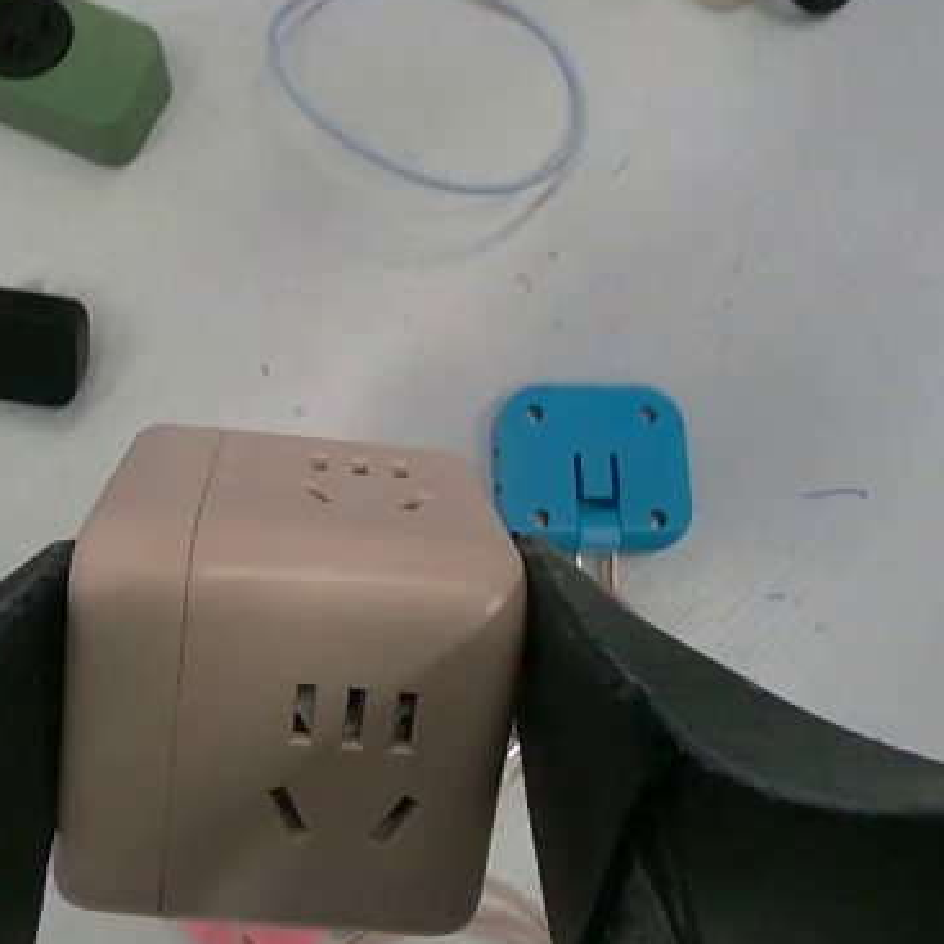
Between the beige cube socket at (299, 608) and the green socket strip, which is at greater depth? the green socket strip
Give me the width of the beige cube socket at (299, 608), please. 5.3cm
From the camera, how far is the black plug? 31.5cm
